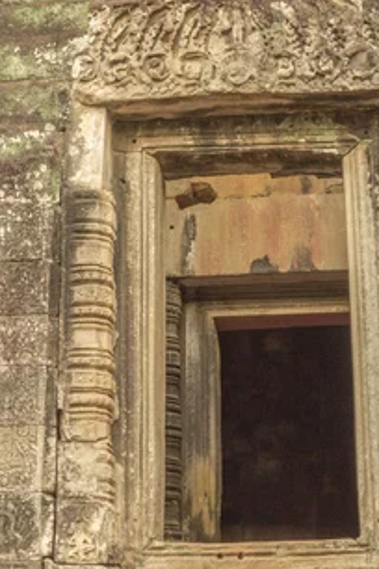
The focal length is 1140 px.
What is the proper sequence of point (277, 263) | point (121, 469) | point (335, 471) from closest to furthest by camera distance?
point (121, 469) < point (277, 263) < point (335, 471)

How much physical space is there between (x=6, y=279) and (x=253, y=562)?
2.30 m

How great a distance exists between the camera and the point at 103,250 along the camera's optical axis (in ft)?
23.3

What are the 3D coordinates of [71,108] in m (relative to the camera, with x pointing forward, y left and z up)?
(7.40, 0.76, 1.13)

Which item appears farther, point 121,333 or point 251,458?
point 251,458

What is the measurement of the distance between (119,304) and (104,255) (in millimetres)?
352

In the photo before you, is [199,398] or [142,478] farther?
[199,398]

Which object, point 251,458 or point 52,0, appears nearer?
point 52,0

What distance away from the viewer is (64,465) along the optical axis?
6.73 m

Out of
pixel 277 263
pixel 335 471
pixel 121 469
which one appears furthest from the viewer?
pixel 335 471

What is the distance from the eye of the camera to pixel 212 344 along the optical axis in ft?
31.9

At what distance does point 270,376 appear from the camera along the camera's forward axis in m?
13.2

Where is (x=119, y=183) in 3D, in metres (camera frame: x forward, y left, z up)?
(7.55, 0.46, 0.67)

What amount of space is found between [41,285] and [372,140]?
7.79 feet

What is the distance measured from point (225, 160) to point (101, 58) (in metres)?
1.08

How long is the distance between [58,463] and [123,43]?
8.93ft

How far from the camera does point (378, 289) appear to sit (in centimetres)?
718

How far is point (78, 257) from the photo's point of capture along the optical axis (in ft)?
23.2

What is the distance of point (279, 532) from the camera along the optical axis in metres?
12.7

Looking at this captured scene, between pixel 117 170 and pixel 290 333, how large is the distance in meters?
6.17

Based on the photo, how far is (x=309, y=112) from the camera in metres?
7.53

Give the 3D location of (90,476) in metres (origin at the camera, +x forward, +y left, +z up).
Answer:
(6.70, 0.58, -1.12)

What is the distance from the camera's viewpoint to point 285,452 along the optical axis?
42.5 feet
